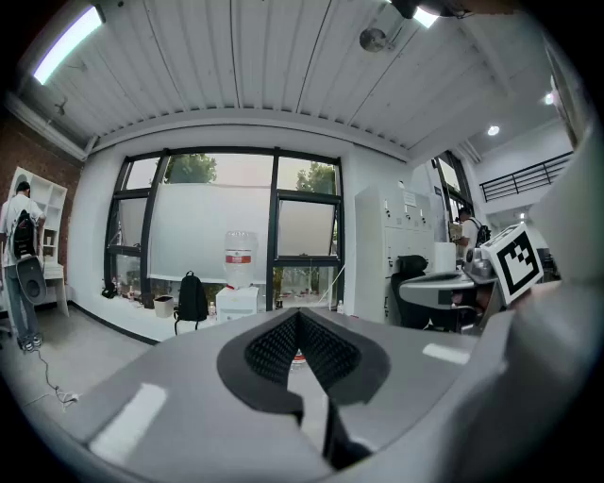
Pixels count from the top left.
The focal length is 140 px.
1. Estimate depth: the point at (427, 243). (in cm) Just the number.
128.5
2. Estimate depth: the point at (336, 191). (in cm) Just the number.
198.7
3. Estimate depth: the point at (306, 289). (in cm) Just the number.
187.1
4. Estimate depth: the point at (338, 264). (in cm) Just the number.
180.6
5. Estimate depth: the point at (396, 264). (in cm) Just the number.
115.5
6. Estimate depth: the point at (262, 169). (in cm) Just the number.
179.9
